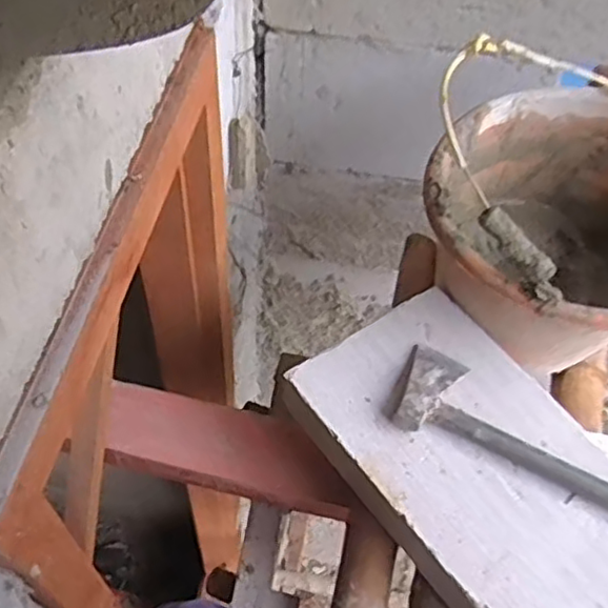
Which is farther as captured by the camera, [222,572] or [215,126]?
[222,572]

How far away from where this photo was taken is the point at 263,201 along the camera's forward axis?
3.678 ft

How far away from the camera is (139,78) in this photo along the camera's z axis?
0.491 m

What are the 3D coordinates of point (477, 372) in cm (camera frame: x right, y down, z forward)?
(16.8, 7.2, 69.9)

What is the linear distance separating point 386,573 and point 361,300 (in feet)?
2.137

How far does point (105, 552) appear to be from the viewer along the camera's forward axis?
2215 millimetres

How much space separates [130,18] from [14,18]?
0.174 ft

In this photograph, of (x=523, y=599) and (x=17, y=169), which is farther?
(x=523, y=599)

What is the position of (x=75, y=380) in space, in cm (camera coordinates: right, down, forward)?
(-15.1, 5.0, 42.6)

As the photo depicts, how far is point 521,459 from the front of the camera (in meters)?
0.649

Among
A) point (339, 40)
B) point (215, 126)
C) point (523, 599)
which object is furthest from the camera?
point (339, 40)

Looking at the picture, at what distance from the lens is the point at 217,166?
28.43 inches

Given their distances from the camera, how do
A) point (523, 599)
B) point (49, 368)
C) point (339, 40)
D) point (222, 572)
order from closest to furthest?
point (49, 368)
point (523, 599)
point (222, 572)
point (339, 40)

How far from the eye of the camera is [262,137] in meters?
1.038

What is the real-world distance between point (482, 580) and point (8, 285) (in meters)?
0.479

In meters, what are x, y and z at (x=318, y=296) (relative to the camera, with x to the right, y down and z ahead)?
(0.021, -0.009, 1.275)

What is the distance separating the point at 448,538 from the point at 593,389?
0.285 meters

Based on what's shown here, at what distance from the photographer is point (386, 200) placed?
109.0 centimetres

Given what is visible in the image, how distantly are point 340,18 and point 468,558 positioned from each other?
25.40 inches

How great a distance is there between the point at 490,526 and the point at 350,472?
13.6 centimetres

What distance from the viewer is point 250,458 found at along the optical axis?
77.8cm

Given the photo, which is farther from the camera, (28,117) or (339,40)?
(339,40)

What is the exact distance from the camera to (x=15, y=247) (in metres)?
0.351
